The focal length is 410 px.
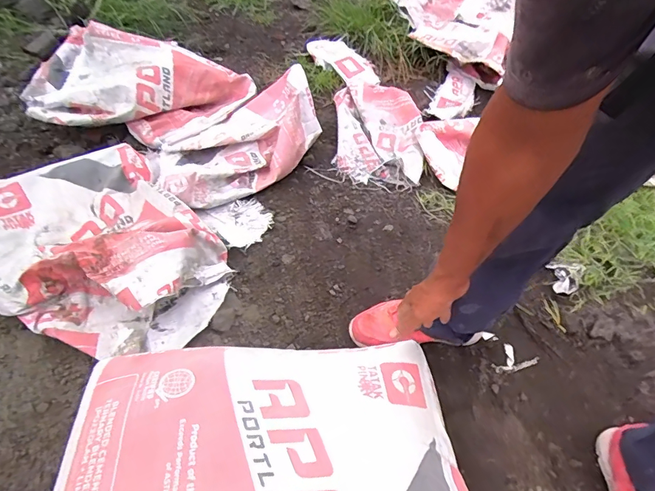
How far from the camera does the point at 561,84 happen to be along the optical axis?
0.941ft

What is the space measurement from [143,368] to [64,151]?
0.71 m

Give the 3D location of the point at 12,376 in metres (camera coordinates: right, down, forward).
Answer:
(-0.535, 0.222, 0.698)

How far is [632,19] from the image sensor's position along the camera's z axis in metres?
0.25

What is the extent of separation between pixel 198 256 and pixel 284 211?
0.872ft

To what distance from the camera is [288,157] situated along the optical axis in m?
1.03

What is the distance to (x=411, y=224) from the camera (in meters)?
1.02

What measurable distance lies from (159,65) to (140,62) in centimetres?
4.4

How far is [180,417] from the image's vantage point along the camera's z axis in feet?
1.80

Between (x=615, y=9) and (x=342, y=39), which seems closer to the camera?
(x=615, y=9)

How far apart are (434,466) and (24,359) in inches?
27.68

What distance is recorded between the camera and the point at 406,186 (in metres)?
1.12

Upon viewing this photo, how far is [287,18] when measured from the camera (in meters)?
1.52

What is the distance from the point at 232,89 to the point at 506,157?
963mm

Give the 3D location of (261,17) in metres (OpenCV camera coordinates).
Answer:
(-0.239, -0.825, 1.491)

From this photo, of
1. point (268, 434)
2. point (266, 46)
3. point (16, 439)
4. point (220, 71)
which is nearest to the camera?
point (268, 434)

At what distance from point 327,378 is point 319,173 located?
639mm

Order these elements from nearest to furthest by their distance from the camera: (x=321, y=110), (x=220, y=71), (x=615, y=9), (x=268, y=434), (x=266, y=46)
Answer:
(x=615, y=9) → (x=268, y=434) → (x=220, y=71) → (x=321, y=110) → (x=266, y=46)

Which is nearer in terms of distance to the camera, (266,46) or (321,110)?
(321,110)

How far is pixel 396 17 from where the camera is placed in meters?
1.44

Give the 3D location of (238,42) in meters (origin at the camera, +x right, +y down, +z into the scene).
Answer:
(-0.300, -0.684, 1.388)

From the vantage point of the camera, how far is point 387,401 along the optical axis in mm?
595

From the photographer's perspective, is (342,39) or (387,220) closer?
(387,220)
